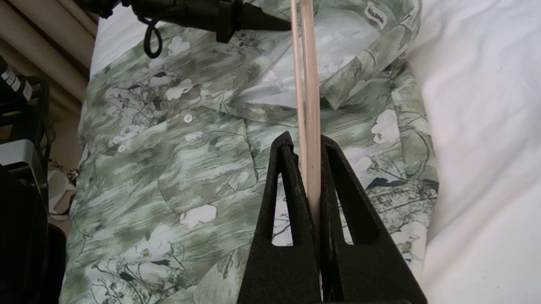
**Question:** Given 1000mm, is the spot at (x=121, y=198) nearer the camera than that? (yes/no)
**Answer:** yes

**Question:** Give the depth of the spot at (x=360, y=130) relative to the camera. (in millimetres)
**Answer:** The spot at (x=360, y=130) sits about 324mm away.

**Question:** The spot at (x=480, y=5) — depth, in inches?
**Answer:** Around 13.5in.

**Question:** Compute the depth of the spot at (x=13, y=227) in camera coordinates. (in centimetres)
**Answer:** Approximately 43.5cm.

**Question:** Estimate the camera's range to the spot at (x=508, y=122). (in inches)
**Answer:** 10.3in from the camera.

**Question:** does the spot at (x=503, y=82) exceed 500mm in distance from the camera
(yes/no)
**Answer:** no

